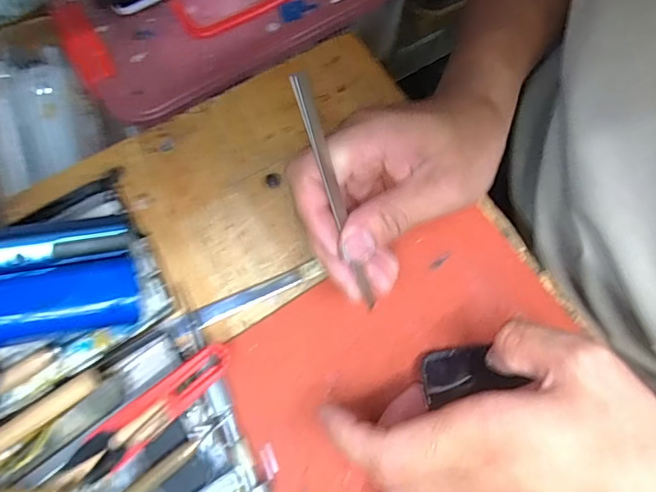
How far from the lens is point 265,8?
418 millimetres

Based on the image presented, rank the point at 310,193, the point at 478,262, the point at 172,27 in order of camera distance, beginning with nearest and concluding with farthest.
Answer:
the point at 310,193, the point at 478,262, the point at 172,27

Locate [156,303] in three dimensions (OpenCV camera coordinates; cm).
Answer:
(-10.6, 3.4, 31.3)

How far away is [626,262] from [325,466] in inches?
9.00

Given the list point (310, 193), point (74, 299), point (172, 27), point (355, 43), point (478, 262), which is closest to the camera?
point (310, 193)

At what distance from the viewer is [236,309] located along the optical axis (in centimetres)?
31.3

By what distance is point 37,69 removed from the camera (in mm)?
471

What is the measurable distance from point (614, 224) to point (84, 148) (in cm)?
44.0

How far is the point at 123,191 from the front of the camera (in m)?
0.337

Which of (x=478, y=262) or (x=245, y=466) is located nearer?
(x=245, y=466)

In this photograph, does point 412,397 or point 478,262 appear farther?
point 478,262

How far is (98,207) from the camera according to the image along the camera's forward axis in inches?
12.72

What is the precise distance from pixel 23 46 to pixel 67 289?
1.099ft

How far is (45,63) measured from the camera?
479 mm

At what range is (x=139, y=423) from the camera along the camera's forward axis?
0.280 m

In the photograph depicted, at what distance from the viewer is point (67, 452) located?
0.279m

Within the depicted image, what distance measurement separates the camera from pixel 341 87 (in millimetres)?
357

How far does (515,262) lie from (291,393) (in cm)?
15.9

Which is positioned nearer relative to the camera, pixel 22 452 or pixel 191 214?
pixel 22 452

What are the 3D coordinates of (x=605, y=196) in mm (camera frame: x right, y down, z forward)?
(178, -33, 317)

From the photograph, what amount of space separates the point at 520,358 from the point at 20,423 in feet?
0.836

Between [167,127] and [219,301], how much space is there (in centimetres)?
13.3

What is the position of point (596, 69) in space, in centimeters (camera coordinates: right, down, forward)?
(15.5, -10.3, 27.7)
